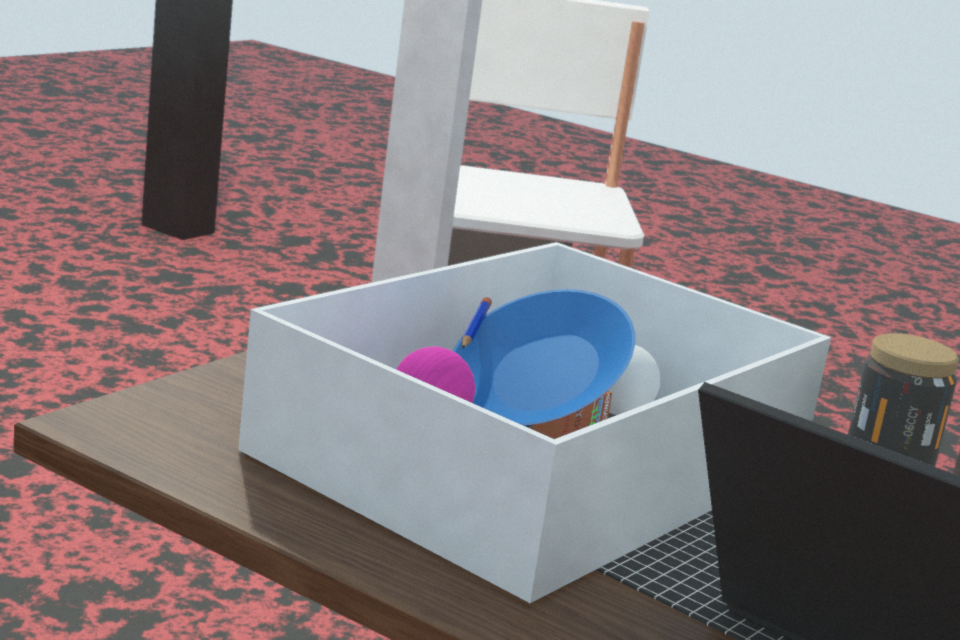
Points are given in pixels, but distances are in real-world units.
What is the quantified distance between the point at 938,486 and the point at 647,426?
0.929 ft

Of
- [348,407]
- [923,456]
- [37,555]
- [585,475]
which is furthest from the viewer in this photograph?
[37,555]

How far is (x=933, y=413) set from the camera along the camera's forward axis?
1261 millimetres

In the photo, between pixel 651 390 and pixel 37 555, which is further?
pixel 37 555

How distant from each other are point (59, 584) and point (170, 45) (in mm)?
1982

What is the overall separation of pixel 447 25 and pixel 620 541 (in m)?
1.692

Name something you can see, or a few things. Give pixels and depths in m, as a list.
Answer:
- pencil (476, 321): 1.298 m

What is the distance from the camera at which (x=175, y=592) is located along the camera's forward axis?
7.626 feet

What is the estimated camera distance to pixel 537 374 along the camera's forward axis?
127.4 centimetres

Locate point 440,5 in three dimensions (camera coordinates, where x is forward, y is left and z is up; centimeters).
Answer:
(265.1, 7.0, 55.5)

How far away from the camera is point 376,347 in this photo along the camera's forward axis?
1294mm

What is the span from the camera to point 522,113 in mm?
6396

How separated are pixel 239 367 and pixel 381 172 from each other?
3.731 m

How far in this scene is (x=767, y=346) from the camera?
4.377 ft

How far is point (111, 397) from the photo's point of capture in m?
1.276

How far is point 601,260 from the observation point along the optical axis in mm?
1433

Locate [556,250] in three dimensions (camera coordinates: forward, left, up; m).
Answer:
(1.464, -0.075, 0.068)

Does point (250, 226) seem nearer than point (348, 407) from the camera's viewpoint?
No
